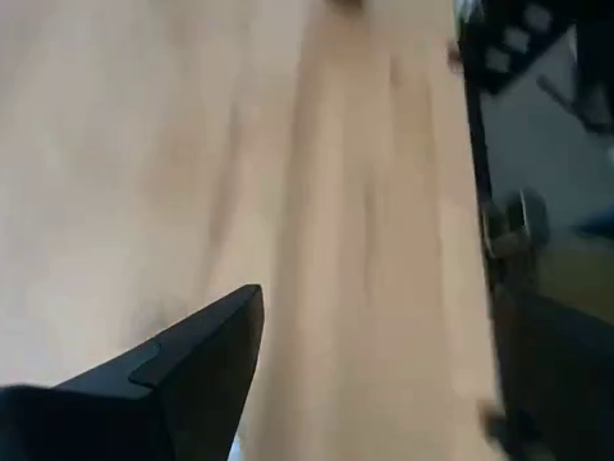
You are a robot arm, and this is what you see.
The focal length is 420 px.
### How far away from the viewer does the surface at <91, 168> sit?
That's 27.6 cm.

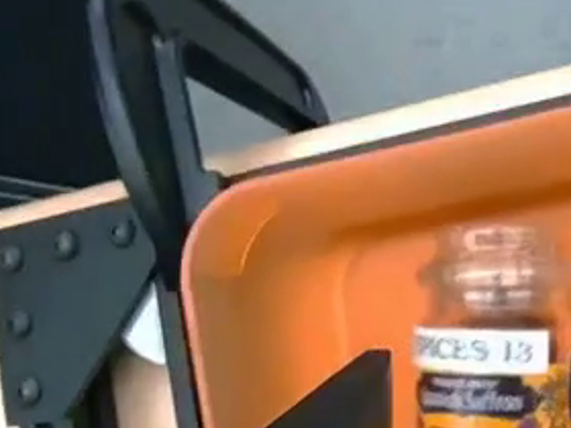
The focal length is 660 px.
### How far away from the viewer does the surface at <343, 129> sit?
That's 20.3 cm.

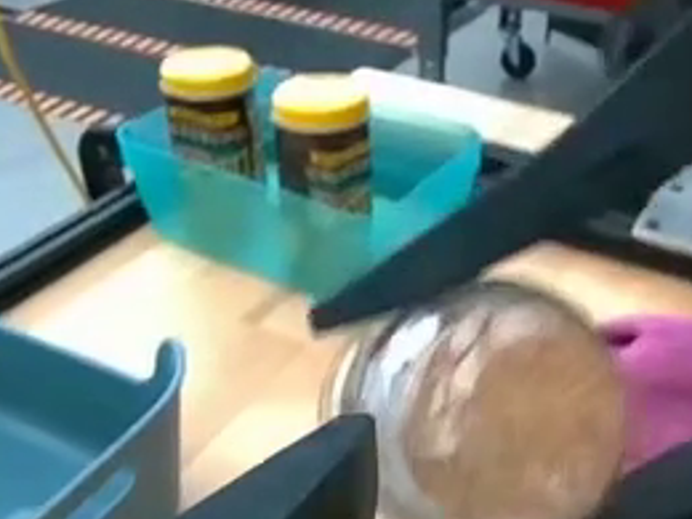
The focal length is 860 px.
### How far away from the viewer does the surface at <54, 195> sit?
That's 239.4 cm.

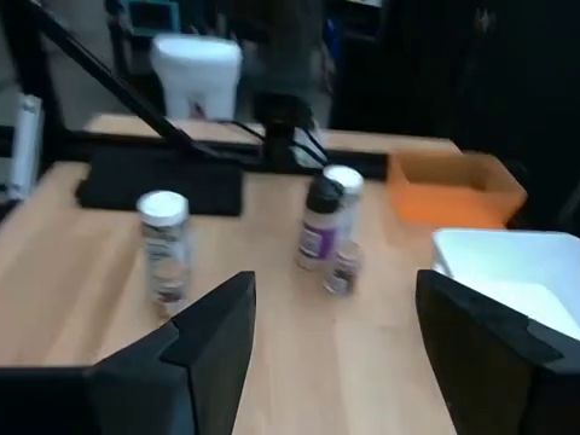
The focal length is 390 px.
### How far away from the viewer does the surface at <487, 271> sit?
That's 49.0 cm.

